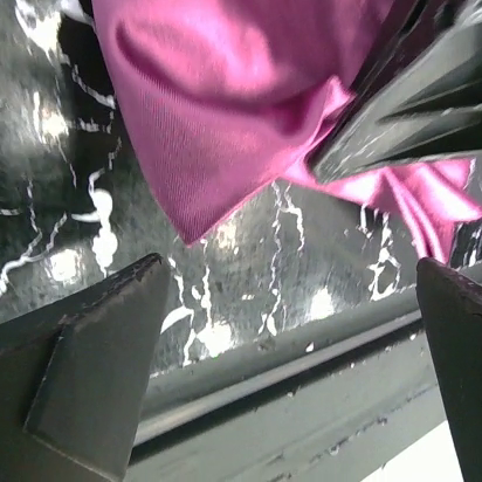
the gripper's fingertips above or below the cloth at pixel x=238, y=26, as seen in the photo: Below
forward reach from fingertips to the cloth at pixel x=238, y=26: 6 centimeters
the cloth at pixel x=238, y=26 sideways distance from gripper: Left: 2 centimeters
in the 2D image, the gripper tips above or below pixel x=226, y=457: Above
